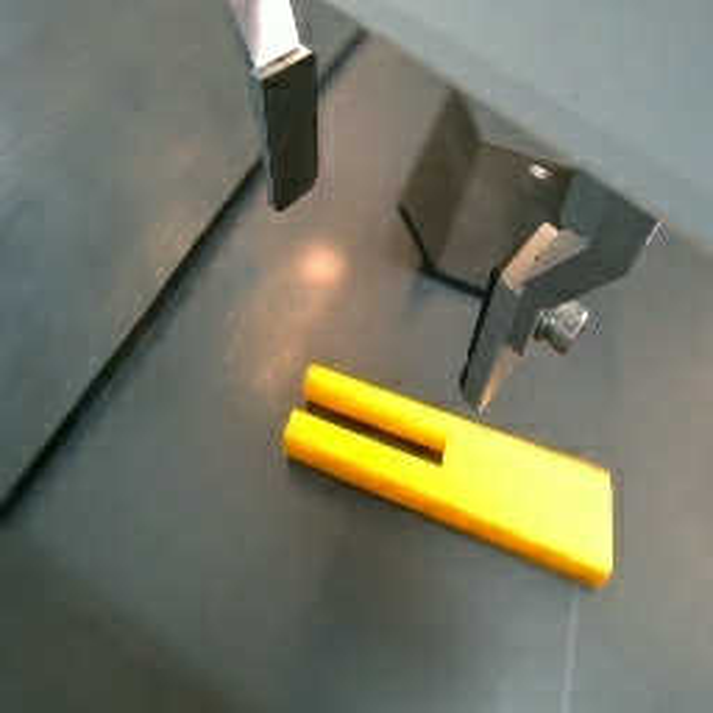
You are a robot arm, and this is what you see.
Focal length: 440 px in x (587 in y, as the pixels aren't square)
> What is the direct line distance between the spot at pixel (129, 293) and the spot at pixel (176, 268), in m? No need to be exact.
~0.03 meters
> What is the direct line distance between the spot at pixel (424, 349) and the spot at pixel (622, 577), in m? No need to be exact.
~0.13 meters
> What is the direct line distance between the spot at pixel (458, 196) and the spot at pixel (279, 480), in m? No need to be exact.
~0.19 meters
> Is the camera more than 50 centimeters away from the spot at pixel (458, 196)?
no
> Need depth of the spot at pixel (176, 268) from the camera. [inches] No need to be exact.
~11 inches
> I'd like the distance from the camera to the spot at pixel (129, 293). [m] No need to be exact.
~0.25 meters
